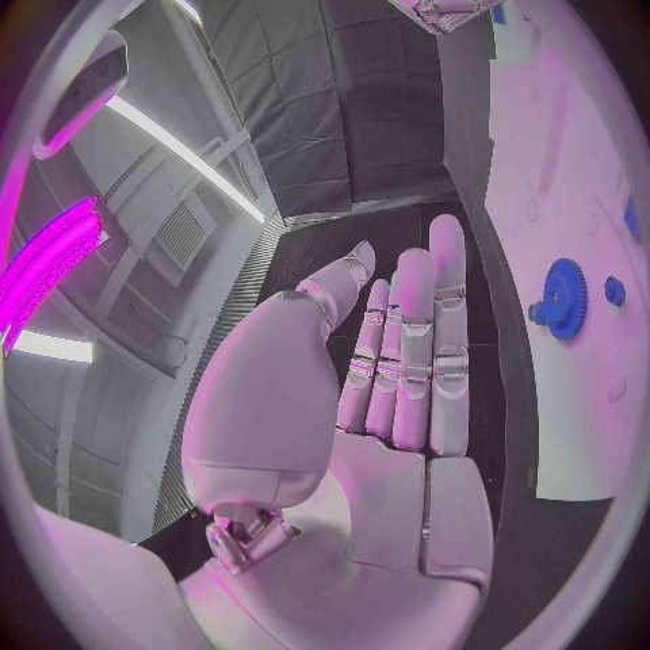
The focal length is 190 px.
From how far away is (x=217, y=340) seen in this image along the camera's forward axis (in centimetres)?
114.6

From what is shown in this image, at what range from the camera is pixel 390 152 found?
785mm

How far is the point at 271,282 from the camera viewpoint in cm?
112.8

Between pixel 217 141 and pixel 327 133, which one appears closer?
pixel 327 133

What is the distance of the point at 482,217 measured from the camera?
269 millimetres

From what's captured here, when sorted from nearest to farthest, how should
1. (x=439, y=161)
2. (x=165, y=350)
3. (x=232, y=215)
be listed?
(x=439, y=161), (x=165, y=350), (x=232, y=215)

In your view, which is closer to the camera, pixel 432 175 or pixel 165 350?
pixel 432 175

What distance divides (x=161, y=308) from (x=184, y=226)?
66.0 cm

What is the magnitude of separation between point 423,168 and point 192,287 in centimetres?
194.7

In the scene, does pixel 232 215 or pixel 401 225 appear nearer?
pixel 401 225

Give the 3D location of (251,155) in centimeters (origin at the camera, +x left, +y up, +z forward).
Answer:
(98.9, 174.7, 187.3)

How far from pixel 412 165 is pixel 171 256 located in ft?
6.470

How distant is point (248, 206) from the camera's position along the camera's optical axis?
1458 millimetres

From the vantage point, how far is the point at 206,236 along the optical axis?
1.600m

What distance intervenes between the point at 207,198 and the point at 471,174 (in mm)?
2204

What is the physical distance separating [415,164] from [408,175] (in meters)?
0.067

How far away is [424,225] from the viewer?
2.765 ft

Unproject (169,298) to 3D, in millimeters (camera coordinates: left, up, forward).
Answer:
(1444, 195, 1316)

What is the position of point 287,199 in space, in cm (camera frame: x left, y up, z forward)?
(28.5, 70.4, 116.8)

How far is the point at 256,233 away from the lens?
1.597 metres

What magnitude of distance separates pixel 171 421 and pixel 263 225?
1.562 metres

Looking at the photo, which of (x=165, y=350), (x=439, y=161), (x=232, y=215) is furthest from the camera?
(x=232, y=215)

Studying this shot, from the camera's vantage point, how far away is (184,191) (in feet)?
3.711
